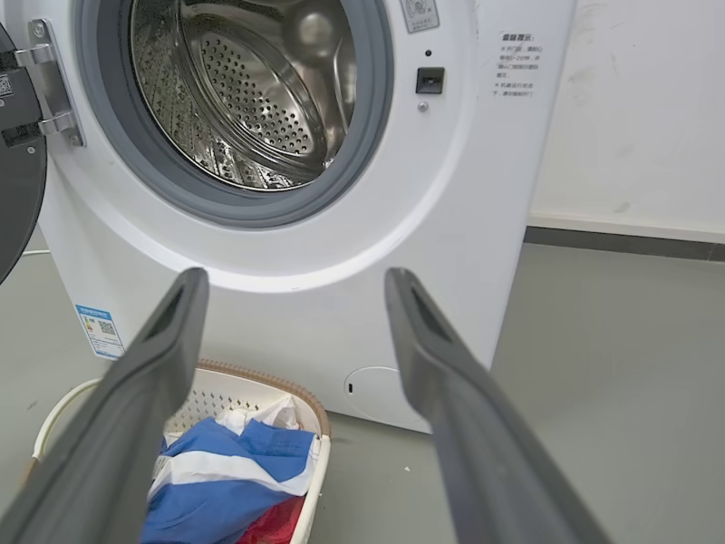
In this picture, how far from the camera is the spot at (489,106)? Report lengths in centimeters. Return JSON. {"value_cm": 37.4}
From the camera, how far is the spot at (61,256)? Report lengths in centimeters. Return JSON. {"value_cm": 57.7}
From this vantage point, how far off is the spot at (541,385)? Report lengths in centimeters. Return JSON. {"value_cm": 74.8}
